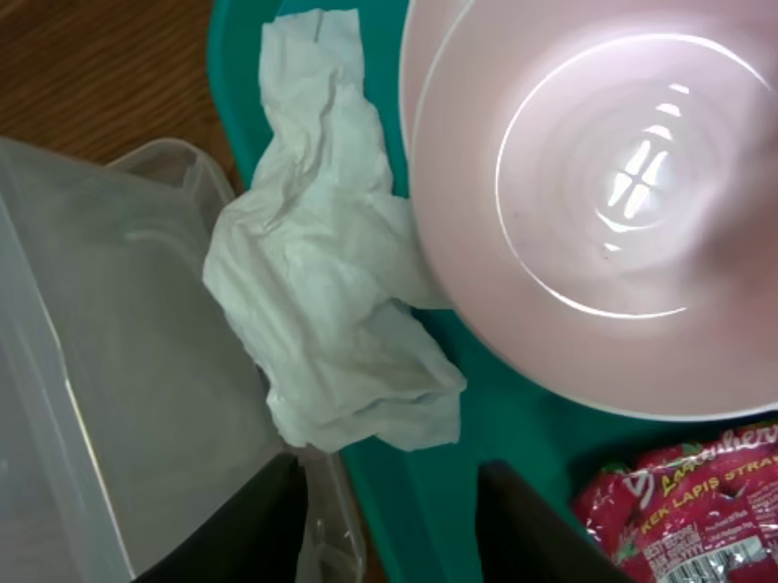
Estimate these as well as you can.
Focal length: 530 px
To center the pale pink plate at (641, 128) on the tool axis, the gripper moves 0.08 m to the right and 0.05 m up.
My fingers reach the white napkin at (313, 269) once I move 0.02 m to the left, 0.01 m up and 0.08 m forward.
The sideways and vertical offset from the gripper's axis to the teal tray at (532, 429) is 0.05 m to the right and 0.05 m down.
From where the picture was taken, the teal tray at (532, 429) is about 0.18 m away.
